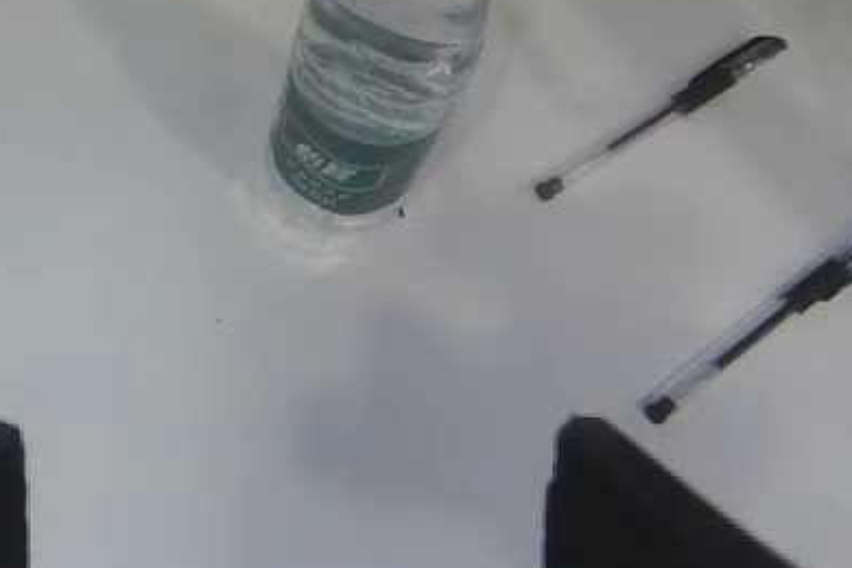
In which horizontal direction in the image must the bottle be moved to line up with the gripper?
left
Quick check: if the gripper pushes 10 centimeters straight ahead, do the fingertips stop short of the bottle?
yes
